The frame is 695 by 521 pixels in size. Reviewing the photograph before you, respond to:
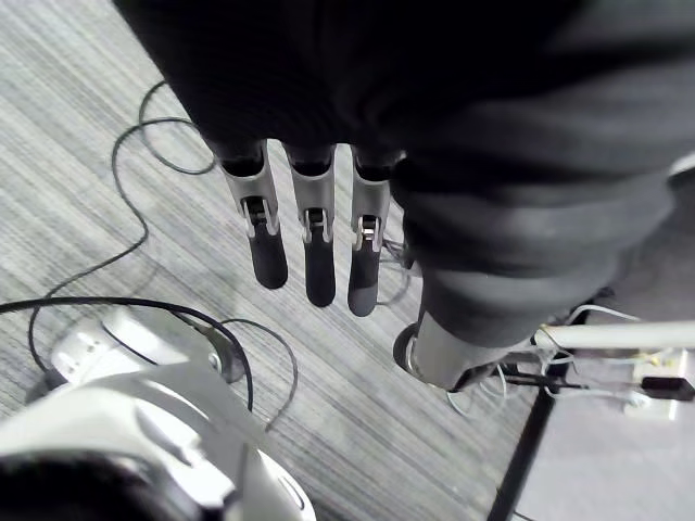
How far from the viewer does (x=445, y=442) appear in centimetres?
71.2

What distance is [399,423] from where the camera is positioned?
67.8 centimetres

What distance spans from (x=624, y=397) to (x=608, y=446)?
4.29 inches

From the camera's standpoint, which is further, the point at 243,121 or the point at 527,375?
the point at 527,375

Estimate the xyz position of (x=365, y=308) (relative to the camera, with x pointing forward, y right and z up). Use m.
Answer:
(0.173, 0.005, -0.019)

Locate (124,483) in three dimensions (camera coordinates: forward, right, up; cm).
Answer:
(10.6, -7.4, -6.8)

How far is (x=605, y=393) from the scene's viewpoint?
708mm

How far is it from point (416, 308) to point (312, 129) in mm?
693

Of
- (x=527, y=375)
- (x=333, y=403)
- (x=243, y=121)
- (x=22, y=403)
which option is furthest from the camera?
(x=527, y=375)

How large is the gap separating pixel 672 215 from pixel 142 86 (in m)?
1.267

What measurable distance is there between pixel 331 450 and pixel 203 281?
15.15 inches

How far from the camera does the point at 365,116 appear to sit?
0.199 ft

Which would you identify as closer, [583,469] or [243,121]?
[243,121]

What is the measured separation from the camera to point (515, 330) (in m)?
0.073

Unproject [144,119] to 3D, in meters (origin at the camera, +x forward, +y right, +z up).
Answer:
(0.548, -0.350, 0.253)

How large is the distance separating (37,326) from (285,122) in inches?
23.61

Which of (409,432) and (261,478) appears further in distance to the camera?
(409,432)

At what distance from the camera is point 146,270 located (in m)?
0.537

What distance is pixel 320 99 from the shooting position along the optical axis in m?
0.066

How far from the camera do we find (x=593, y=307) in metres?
0.796

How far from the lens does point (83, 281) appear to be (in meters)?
0.502

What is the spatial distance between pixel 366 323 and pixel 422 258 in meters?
0.627

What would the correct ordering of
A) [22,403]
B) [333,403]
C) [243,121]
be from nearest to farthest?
[243,121]
[22,403]
[333,403]
